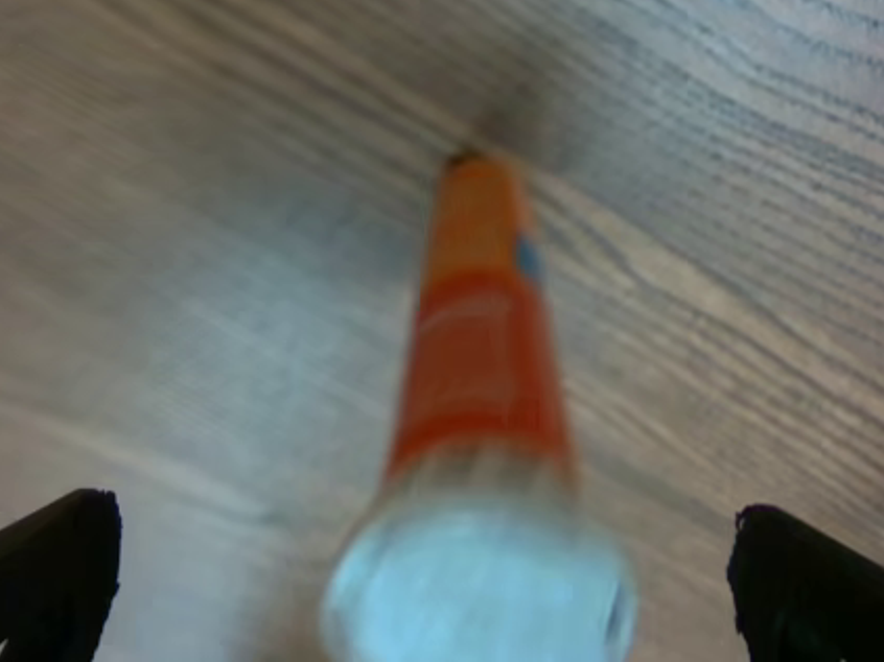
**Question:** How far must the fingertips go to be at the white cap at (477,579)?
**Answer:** Approximately 2.4 cm.

